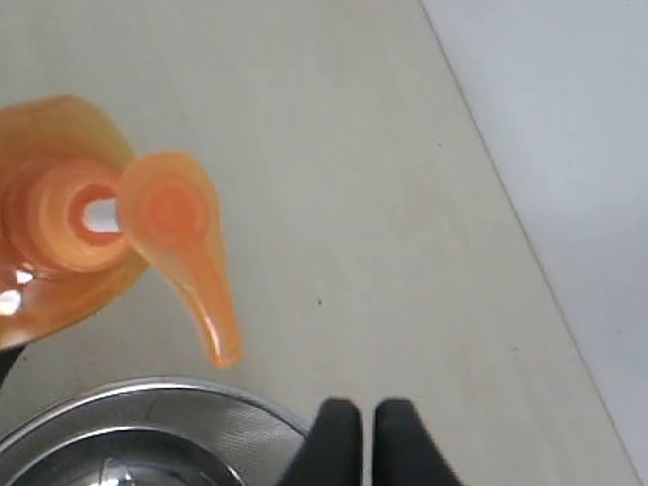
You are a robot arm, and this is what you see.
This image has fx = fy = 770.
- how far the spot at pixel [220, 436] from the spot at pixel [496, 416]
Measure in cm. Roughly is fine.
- Around 21 centimeters
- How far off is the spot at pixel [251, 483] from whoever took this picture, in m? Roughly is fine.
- Around 0.39 meters
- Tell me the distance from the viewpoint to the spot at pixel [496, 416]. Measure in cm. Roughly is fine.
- Around 52 centimeters
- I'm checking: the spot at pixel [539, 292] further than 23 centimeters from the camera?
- Yes
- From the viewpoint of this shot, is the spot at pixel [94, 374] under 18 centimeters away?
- No
